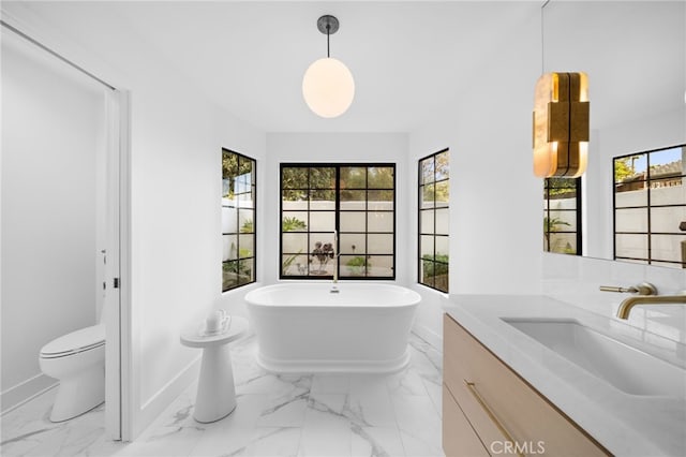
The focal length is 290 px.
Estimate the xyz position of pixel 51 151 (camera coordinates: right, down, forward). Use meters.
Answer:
(-2.30, -0.60, 2.29)

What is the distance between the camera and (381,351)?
8.20 ft

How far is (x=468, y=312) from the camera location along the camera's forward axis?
47.2 inches

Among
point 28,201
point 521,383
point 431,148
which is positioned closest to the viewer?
point 521,383

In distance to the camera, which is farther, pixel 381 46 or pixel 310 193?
pixel 310 193

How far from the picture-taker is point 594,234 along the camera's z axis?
1.25 m

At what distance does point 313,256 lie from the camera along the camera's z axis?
3.83 meters

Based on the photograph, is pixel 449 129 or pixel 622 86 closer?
pixel 622 86

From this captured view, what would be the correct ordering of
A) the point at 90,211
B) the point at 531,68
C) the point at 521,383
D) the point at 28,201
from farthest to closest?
the point at 90,211 > the point at 28,201 > the point at 531,68 > the point at 521,383

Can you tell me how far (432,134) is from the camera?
3137 millimetres

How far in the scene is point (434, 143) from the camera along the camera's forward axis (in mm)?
3104

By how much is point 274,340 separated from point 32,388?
67.2 inches

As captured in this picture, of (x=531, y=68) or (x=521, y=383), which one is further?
(x=531, y=68)

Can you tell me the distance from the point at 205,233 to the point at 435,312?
94.8 inches

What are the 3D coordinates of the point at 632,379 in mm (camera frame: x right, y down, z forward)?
(881, 457, 880)

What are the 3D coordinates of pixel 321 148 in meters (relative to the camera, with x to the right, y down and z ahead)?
(-0.28, -1.02, 3.72)

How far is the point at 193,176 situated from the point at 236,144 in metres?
0.90

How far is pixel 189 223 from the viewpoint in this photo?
240 cm

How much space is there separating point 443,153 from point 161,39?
262 centimetres

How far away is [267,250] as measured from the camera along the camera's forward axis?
12.3 feet

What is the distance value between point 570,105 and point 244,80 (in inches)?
89.0

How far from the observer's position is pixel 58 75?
2.33 m

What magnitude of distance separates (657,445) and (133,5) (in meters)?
2.57
